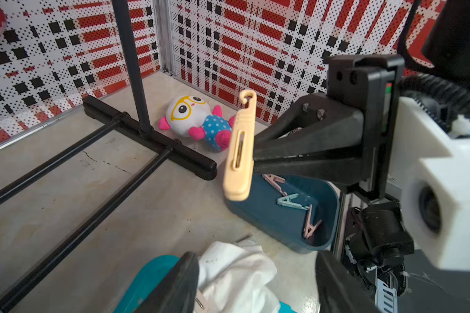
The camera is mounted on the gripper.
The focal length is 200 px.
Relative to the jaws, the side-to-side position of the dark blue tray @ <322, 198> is 160 millimeters right.
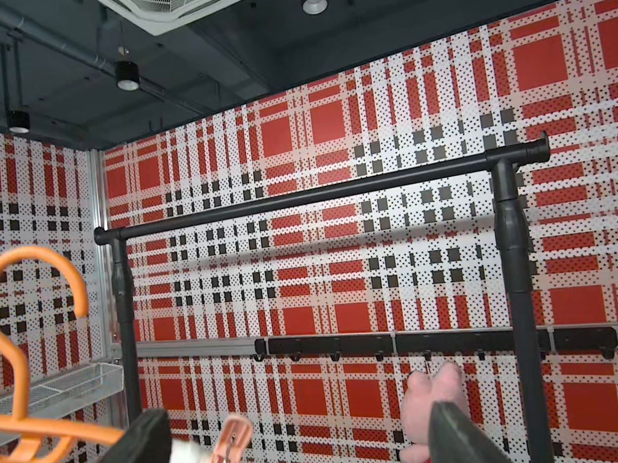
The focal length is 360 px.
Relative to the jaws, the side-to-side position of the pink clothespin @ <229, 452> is 36 millimeters left.
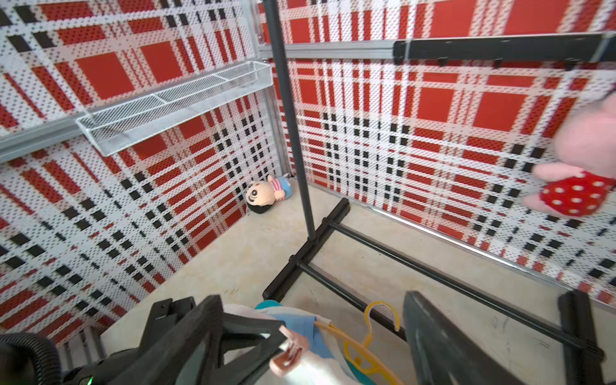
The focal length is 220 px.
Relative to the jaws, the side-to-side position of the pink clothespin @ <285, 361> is 21 millimeters left.
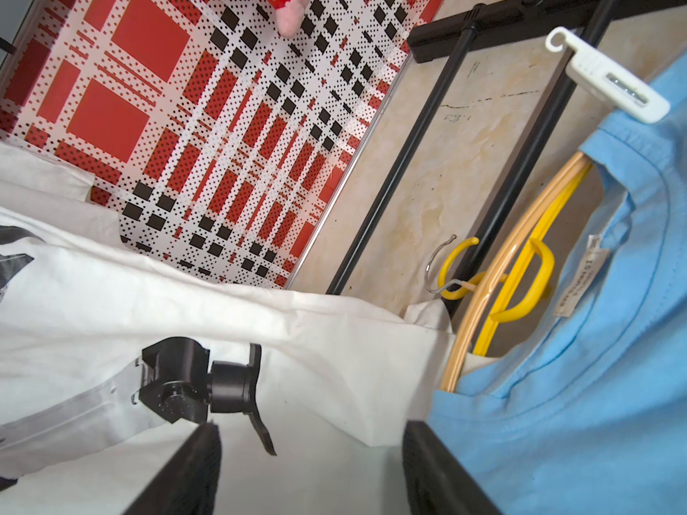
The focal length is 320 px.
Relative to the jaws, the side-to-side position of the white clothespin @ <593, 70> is 170 millimeters right.
